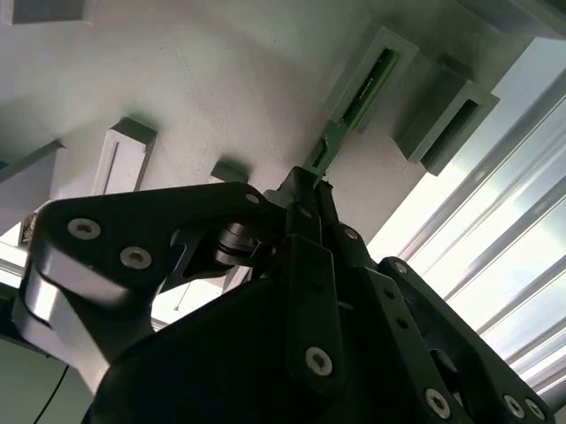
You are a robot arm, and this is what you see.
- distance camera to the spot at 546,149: 163 millimetres
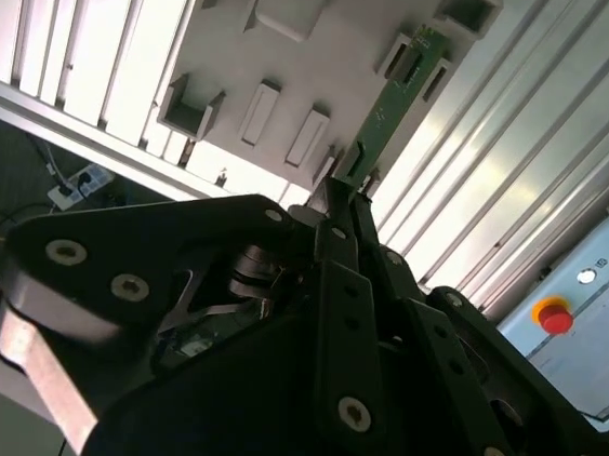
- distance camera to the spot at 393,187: 410 millimetres
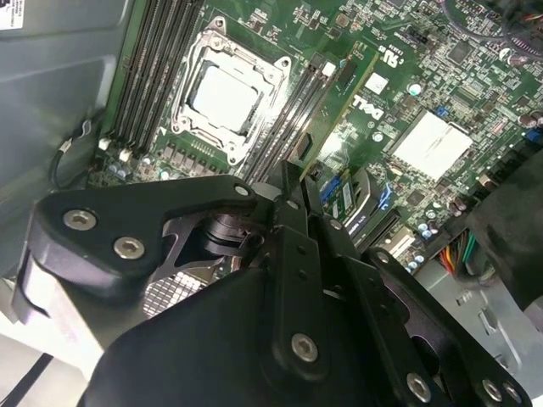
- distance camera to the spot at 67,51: 210 millimetres
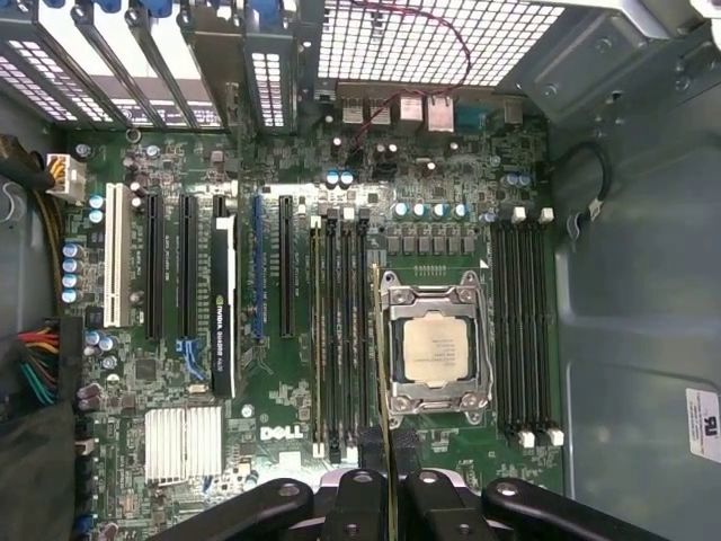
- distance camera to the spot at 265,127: 281 millimetres
